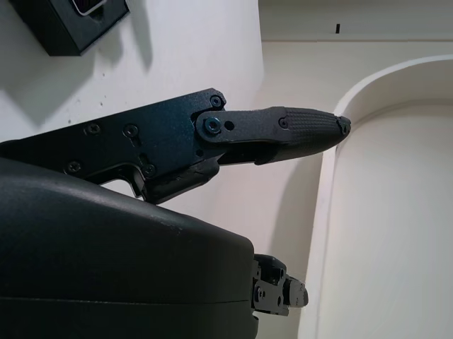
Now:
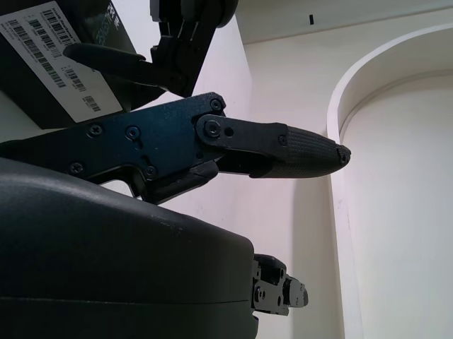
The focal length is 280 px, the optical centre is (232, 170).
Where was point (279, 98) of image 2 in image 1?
[290, 98]
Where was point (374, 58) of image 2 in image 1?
[387, 74]
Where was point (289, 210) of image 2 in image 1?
[276, 205]
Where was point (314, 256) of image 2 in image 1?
[291, 251]
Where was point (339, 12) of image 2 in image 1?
[365, 25]
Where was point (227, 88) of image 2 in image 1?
[236, 73]
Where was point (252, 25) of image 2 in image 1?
[278, 23]
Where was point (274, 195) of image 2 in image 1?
[265, 188]
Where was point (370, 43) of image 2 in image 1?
[389, 61]
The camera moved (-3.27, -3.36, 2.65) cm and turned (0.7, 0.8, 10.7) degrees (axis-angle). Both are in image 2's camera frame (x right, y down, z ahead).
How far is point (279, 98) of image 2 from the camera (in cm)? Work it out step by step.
In image 1: (290, 98)
Lens distortion: small
With the camera's turn undone = (290, 98) rotated by (-0.7, -0.8, -10.7) degrees = (272, 93)
Parallax in x = 272 - 279 = -7 px, too small to triangulate
Depth ~ 129.2 cm
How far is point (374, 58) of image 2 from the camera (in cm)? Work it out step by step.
In image 1: (387, 74)
Lens distortion: small
With the camera's turn undone = (387, 74) rotated by (-0.7, -0.8, -10.7) degrees = (361, 52)
Parallax in x = 361 - 374 = -13 px
Pixels from centre = 361 - 232 = 129 px
Depth = (focal length * move right - pixels from centre * move ahead) / parallax = (280 * (-3.27) - 129 * 2.65) / (-13) = (-915.6 - 341.85) / (-13) = -1257.45 / (-13) = 96.7 cm
